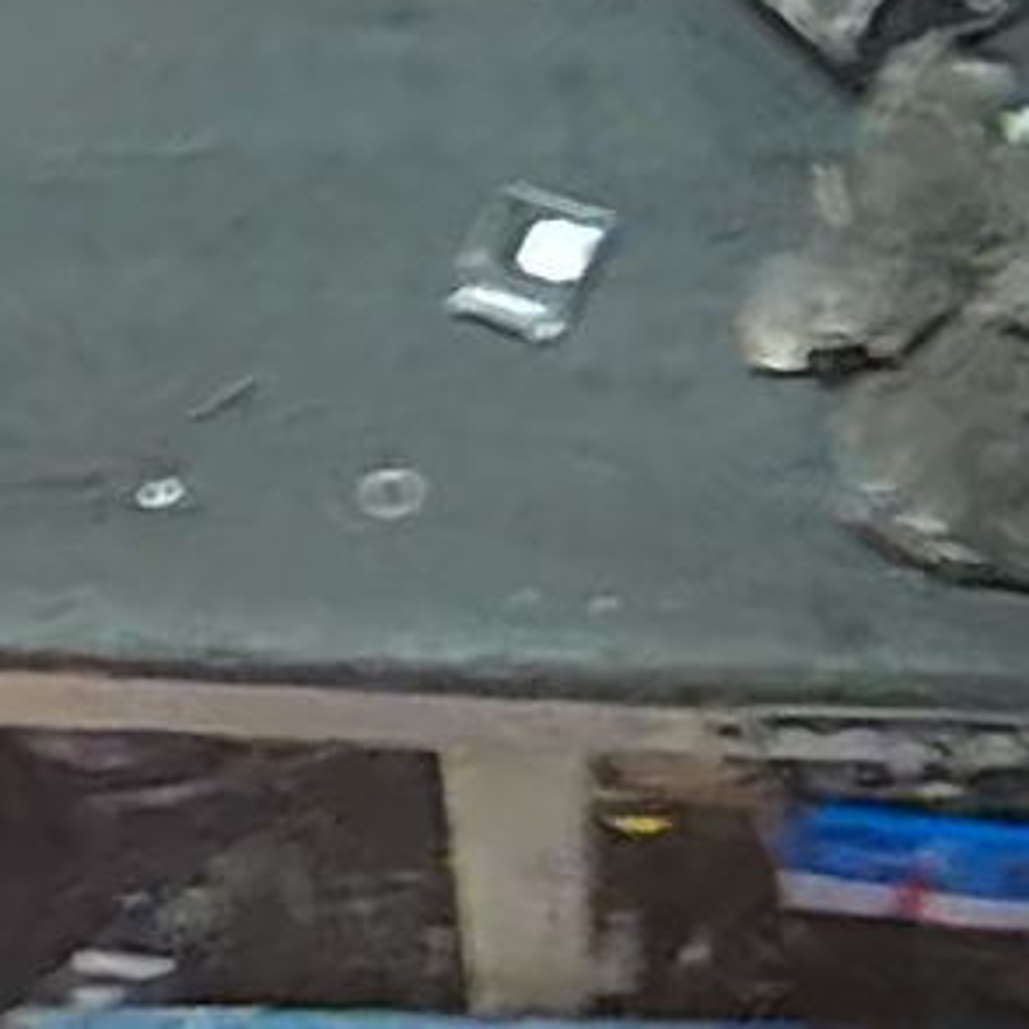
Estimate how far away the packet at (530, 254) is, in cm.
97.9
